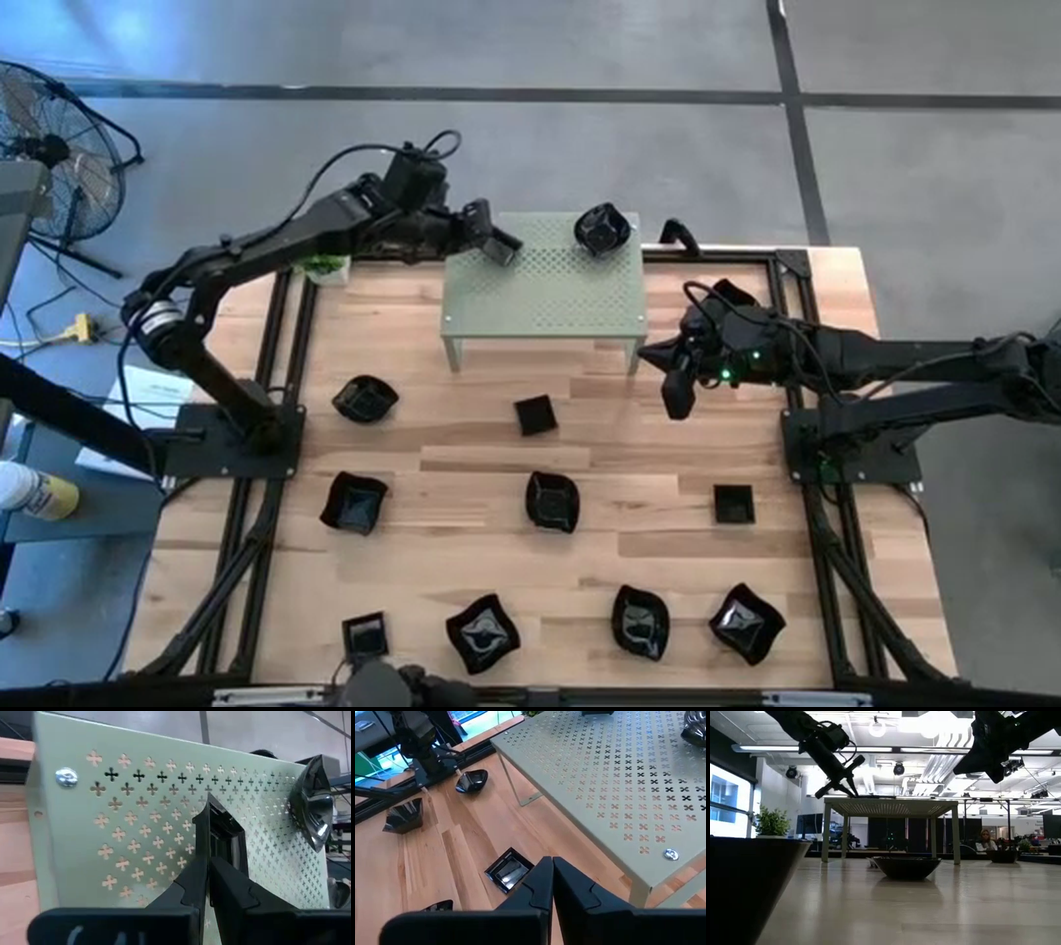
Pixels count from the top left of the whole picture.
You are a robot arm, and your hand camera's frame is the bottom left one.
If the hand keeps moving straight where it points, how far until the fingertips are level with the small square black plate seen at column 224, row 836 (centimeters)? Around 3.0 cm to go.
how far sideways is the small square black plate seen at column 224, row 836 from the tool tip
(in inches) 0.4 in to the right, roughly.
